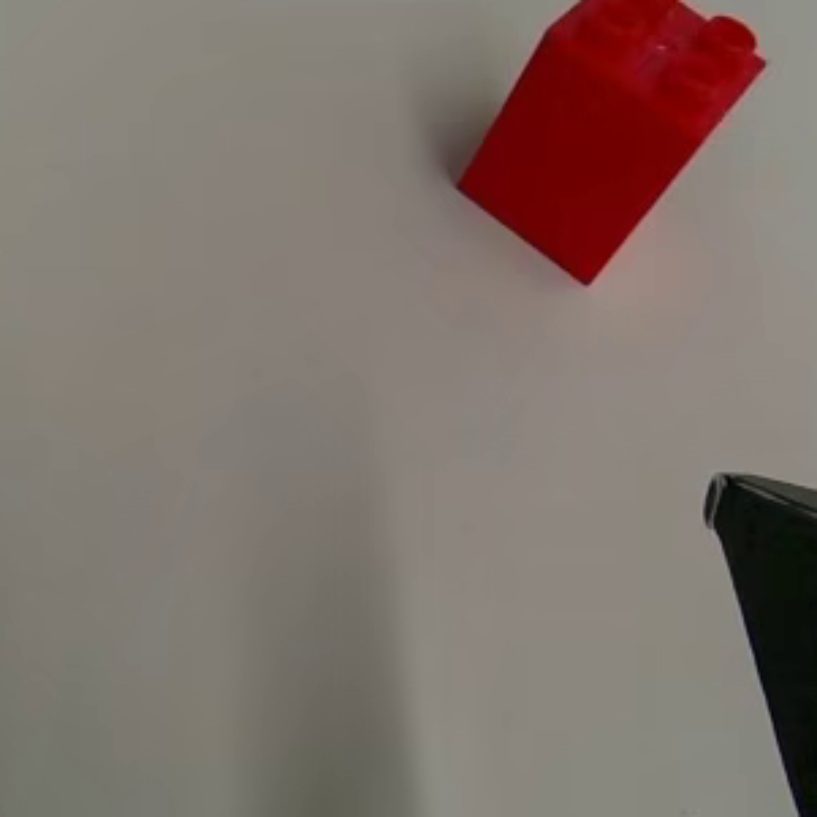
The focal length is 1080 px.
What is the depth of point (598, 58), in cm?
17.6
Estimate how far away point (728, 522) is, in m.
0.098
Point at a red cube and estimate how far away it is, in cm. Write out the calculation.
Pixel: (609, 118)
Edge pixels: (533, 52), (681, 171)
Apparent size = √((681 − 533)² + (171 − 52)²) = 190 px
Physical size ≈ 3.2 cm
Distance = focal length × physical size / apparent size = 1080 × 3.2 / 190 = 18.2 cm
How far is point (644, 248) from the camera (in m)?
0.206
